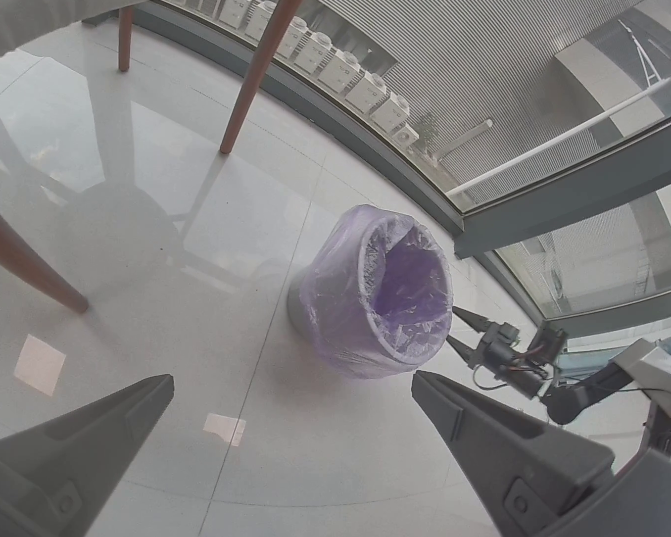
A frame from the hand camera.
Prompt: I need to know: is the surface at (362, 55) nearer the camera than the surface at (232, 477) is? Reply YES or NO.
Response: NO

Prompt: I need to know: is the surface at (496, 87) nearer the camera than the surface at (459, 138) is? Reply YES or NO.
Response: YES

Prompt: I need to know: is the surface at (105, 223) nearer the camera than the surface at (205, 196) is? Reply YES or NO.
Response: YES

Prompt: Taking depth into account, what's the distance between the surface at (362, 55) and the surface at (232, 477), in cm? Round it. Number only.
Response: 105

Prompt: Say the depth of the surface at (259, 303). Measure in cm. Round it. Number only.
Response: 48

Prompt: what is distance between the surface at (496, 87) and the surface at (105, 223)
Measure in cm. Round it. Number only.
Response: 102

